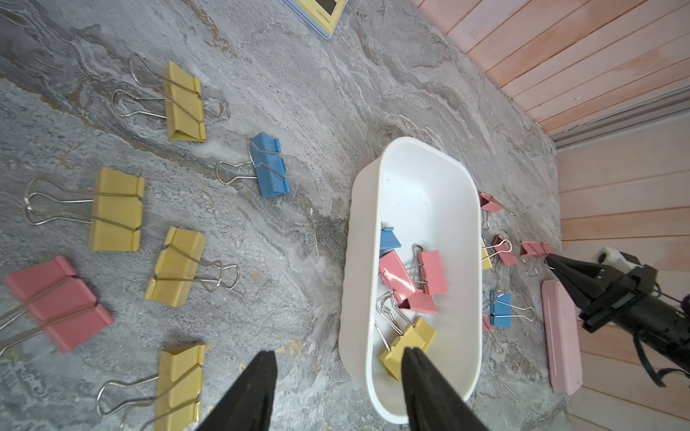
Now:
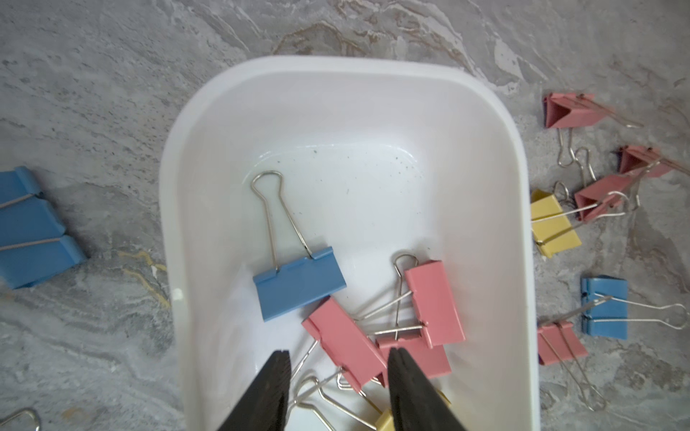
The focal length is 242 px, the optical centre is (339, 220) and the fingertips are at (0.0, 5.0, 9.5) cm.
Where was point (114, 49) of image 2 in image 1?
[319, 103]
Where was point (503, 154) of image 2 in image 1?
[472, 208]
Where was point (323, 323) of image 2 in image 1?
[387, 264]
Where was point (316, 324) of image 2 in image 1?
[384, 264]
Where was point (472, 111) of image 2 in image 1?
[463, 181]
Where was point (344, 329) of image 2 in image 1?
[398, 269]
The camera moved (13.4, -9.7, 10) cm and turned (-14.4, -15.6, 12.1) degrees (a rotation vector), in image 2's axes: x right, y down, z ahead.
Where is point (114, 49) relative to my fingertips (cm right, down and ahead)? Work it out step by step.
Match in image 1: (319, 103)
Lens distortion: small
Without the rotation = (319, 103) rotated by (14.4, 15.6, -12.1) degrees = (352, 17)
Shift in x = 352 − 114 = 238 px
Pixels from centre = 352 − 339 = 13 px
Depth = (focal length × move right − pixels from centre × move ahead) / shift = (242 × 13.4 − 13 × 10) / 238 = (3242.8 − 130) / 238 = 3112.8 / 238 = 13.1 cm
Right of the camera ≈ -12.2 cm
Down from the camera ≈ -8.7 cm
From the fingertips = (right, down, depth) − fingertips = (-12.2, -8.7, 13.1) − (0.0, 5.0, 9.5) = (-12.2, -13.7, 3.6) cm
Between the fingers? no
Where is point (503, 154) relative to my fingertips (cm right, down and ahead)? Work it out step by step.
Match in image 1: (472, 208)
Lens distortion: small
Without the rotation = (472, 208) rotated by (14.4, 15.6, -12.1) degrees = (575, 89)
Shift in x = 575 − 503 = 72 px
Pixels from centre = 575 − 339 = 236 px
Depth = (focal length × move right − pixels from centre × move ahead) / shift = (242 × 13.4 − 236 × 10) / 72 = (3242.8 − 2360) / 72 = 882.8 / 72 = 12.3 cm
Right of the camera ≈ 8.4 cm
Down from the camera ≈ -3.1 cm
From the fingertips = (right, down, depth) − fingertips = (8.4, -3.1, 12.3) − (0.0, 5.0, 9.5) = (8.4, -8.1, 2.8) cm
Between the fingers? no
